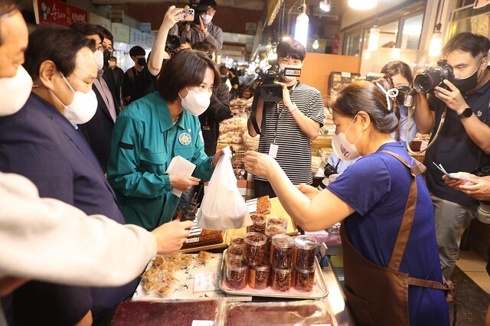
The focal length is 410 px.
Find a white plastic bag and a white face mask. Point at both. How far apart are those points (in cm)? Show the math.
White plastic bag: at (223, 200), depth ≈ 132.7 cm
White face mask: at (80, 105), depth ≈ 114.8 cm
Difference across the image ≈ 47.7 cm
Depth difference = 132.7 - 114.8 = 17.9 cm
Total distance = √(difference across the image² + depth difference²) = √(47.7² + 17.9²) = 50.9 cm
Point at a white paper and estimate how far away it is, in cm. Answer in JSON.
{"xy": [180, 169], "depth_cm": 151.2}
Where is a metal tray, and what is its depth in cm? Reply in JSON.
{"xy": [272, 293], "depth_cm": 119.9}
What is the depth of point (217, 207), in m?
1.329
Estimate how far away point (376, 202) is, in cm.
111.8
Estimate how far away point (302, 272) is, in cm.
120.9
